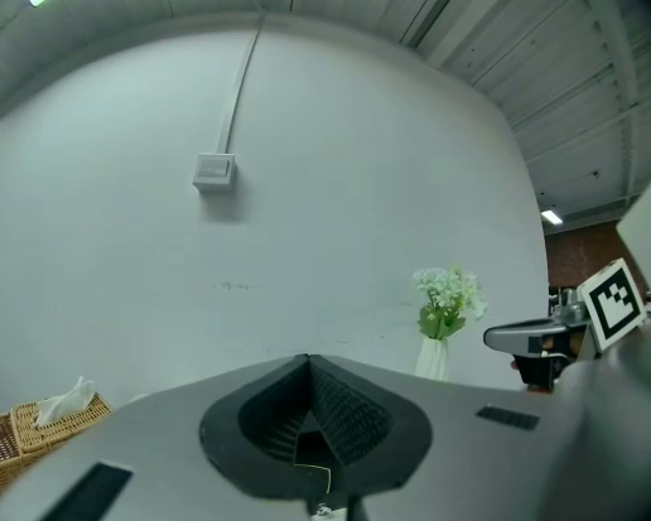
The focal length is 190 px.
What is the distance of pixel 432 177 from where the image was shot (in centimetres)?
60.7

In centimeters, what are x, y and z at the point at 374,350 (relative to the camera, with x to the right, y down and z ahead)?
(13.2, 23.9, 47.8)

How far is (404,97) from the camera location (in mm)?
641

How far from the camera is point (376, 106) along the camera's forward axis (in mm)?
586

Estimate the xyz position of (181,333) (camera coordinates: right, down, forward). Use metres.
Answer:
(-0.330, 0.172, 0.352)

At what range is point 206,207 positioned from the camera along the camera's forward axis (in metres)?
0.398

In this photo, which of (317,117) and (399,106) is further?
(399,106)

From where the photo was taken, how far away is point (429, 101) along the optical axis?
0.688 m

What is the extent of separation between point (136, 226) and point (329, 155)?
55.4 cm

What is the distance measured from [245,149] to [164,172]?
22.7 centimetres

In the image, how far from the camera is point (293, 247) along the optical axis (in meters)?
0.448

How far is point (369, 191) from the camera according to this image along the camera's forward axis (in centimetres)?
52.6

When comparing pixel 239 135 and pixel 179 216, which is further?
pixel 239 135

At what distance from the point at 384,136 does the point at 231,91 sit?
1.717 feet

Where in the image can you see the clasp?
(323, 510)

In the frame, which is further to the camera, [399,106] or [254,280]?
[399,106]

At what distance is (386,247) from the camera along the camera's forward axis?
520mm

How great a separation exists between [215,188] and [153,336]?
388 millimetres
